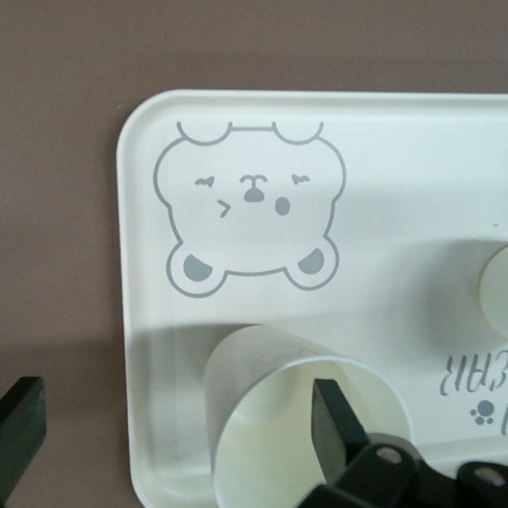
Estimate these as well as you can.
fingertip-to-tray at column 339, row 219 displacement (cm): right 8.3, up 6.1 and forward 9.0
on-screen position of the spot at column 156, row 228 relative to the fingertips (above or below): above
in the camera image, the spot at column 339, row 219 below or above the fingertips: above
